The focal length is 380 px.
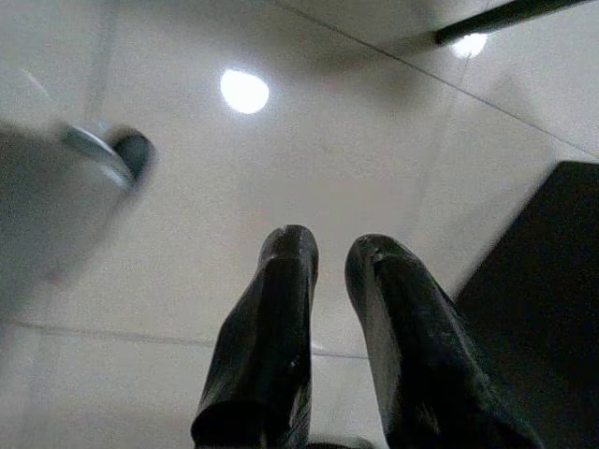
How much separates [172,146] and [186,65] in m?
0.114

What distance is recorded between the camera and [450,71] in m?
0.645

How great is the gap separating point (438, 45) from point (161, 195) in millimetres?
506

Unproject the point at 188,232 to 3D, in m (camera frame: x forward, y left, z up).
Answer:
(0.587, 0.172, -0.019)

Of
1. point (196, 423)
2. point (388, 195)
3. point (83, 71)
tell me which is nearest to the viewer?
point (196, 423)

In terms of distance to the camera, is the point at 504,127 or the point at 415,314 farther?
the point at 504,127

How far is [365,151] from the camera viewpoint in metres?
0.637

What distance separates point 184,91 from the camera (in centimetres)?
53.6

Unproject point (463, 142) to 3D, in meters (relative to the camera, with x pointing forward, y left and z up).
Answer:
(0.691, -0.300, 0.142)

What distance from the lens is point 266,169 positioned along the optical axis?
59.7 cm

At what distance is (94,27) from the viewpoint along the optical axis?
0.486m

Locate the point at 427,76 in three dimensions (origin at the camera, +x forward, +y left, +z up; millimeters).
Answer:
(635, -214, 242)

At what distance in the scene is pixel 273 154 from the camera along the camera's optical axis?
0.595m

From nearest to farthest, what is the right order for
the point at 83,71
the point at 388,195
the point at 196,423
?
the point at 196,423
the point at 83,71
the point at 388,195

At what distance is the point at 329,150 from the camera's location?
0.618 metres

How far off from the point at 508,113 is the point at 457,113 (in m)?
0.114

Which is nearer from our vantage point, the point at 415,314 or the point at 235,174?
the point at 415,314

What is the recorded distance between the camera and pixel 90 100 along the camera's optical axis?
0.495m

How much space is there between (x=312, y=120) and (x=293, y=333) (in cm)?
56.4

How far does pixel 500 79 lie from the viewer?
0.678m

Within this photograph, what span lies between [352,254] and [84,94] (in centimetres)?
52.1

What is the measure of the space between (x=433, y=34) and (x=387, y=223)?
323 millimetres
